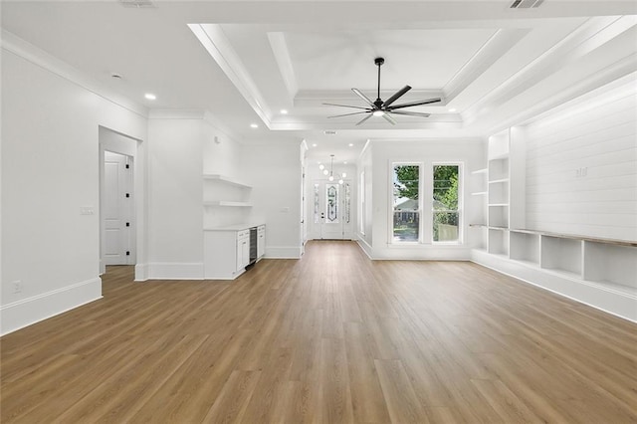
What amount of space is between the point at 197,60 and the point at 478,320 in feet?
14.3

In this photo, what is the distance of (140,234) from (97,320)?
2.12 meters

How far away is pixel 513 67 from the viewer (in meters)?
4.02

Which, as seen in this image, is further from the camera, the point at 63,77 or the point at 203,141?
the point at 203,141

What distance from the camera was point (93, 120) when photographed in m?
4.02

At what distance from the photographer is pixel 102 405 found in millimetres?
1868

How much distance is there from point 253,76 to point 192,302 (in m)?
3.28

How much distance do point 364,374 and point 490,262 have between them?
5.28 metres

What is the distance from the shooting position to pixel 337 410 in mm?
1828

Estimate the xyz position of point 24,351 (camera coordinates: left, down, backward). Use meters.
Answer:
(2.55, 1.21, -2.56)

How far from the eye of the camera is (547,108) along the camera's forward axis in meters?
4.73

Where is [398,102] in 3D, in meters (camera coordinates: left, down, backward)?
(-1.52, -2.08, -5.59)

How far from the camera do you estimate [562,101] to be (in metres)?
4.39

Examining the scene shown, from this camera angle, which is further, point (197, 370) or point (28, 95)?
point (28, 95)

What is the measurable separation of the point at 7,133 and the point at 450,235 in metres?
7.87

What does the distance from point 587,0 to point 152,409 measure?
14.3ft

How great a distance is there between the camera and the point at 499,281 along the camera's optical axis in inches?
204

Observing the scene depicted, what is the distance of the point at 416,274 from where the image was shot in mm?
5652

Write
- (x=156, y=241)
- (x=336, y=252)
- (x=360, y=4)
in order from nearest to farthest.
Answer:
(x=360, y=4) < (x=156, y=241) < (x=336, y=252)

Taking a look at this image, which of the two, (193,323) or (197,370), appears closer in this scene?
(197,370)

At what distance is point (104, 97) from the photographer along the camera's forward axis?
418cm

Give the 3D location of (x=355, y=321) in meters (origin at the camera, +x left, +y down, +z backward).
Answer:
(-0.41, 1.21, -3.26)

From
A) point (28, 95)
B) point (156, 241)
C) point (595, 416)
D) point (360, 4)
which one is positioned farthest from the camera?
point (156, 241)
